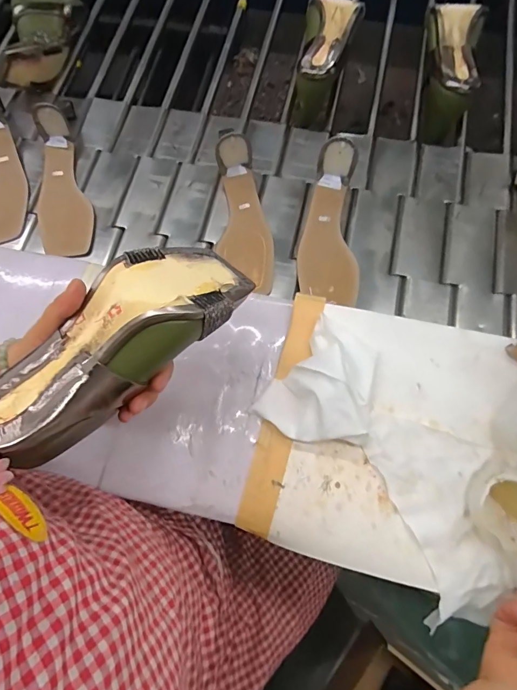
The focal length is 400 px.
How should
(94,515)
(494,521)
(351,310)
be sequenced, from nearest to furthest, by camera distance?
(94,515), (494,521), (351,310)

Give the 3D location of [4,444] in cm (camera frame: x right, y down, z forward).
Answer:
(-16.7, 6.5, 24.8)

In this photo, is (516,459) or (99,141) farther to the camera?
(99,141)

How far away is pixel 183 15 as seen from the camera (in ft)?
2.90

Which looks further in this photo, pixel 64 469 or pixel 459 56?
pixel 459 56

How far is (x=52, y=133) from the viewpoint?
0.57m

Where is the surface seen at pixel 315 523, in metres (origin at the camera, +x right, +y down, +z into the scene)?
(0.053, 0.171, 0.383)

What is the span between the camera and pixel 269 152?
60.9 centimetres

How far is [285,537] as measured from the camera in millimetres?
386

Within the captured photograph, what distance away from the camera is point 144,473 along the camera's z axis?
0.41 metres

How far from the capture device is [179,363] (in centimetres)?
43.4

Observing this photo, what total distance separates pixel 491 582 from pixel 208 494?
10.14 inches

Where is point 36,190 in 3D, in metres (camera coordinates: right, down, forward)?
(-0.331, -0.230, 0.570)

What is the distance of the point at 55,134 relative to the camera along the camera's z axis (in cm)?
57.2

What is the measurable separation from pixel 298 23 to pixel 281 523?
0.97 m

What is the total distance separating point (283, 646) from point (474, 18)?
0.89 metres

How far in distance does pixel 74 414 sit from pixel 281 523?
228 millimetres

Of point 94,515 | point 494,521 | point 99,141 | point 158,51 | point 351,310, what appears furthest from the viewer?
point 158,51

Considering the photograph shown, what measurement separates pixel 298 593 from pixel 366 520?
19.9 cm

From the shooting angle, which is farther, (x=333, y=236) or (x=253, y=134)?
(x=253, y=134)

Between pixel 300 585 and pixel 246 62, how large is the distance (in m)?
1.03

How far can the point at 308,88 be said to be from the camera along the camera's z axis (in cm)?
58.5

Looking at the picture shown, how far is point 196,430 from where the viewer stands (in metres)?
0.41
